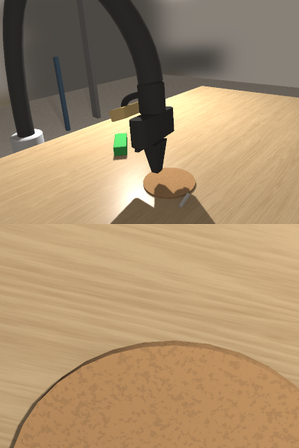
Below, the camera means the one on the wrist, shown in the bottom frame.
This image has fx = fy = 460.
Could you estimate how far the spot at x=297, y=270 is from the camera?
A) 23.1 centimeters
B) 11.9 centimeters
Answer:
B)
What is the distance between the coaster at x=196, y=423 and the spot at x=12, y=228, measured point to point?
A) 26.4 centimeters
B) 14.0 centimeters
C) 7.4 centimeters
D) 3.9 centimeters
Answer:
C)
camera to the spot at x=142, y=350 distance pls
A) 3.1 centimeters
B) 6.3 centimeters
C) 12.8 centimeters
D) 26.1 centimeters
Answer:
C)
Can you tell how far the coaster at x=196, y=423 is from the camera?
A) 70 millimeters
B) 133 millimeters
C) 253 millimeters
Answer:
B)
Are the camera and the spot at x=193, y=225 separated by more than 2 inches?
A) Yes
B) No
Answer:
A)
